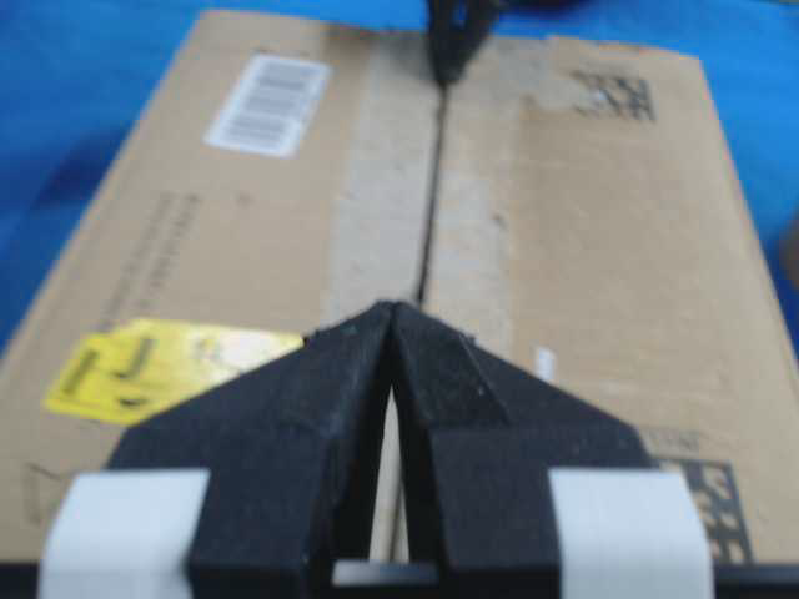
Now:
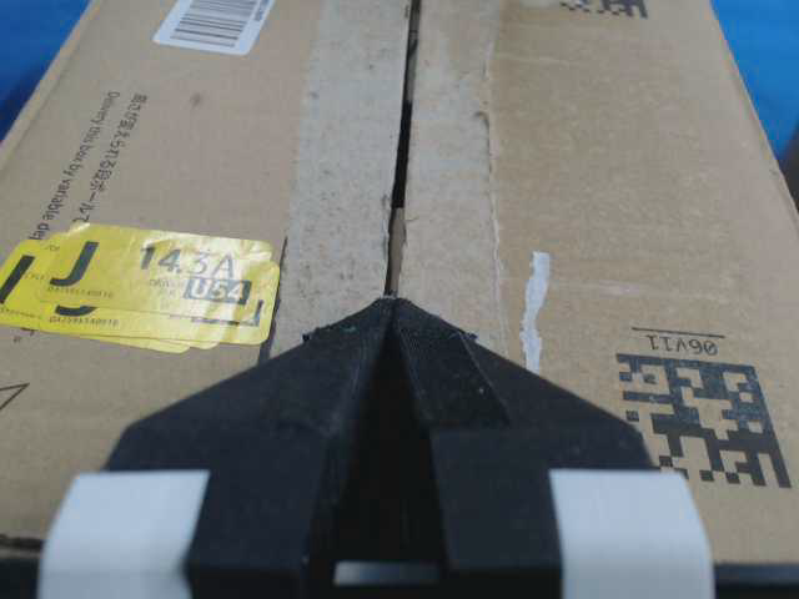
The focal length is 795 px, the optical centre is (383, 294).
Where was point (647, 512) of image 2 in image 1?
moved
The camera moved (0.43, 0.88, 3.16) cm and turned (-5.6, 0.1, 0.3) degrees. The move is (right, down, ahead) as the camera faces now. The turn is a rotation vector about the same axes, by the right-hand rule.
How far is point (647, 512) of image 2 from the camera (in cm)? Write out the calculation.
Match in image 1: it moved, so can't triangulate
Depth ≈ 6.7 cm
